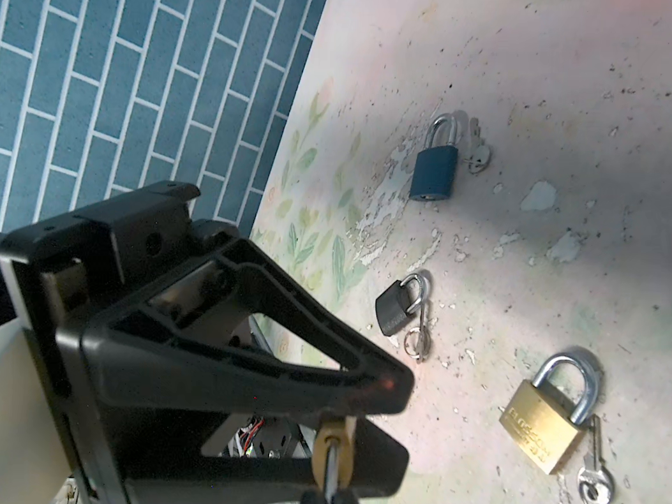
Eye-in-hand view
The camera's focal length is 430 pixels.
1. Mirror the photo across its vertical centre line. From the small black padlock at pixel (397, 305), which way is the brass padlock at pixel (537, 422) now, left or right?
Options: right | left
left
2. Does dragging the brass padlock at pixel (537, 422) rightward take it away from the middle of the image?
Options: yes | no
yes
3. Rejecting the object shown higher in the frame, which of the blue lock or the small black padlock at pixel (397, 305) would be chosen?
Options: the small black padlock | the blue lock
the small black padlock
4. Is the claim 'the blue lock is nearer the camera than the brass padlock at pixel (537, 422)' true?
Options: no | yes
no
